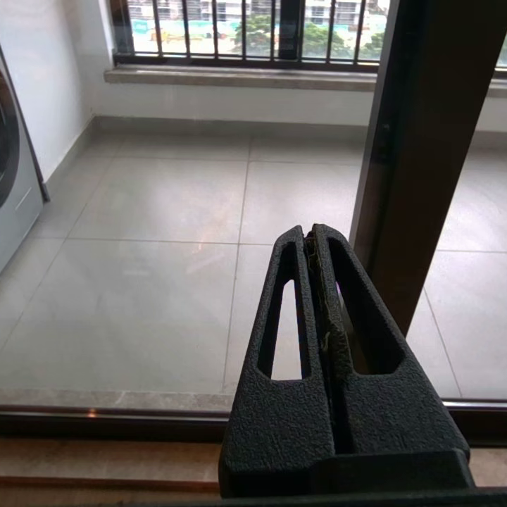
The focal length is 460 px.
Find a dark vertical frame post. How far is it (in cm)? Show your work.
Position in the image: (418, 154)
Edge pixels: (367, 137), (462, 167)
Span in the image = sqrt((462 - 367)**2 + (167 - 137)**2) = 100 px
True span ~ 12.4 cm
Depth = focal length * true span / span in the image = 460 * 12.4 / 100 = 57.0 cm
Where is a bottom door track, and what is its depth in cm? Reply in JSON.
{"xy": [101, 423], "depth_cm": 103.7}
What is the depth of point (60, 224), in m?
1.637
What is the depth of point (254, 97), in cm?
211.2
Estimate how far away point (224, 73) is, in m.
2.086
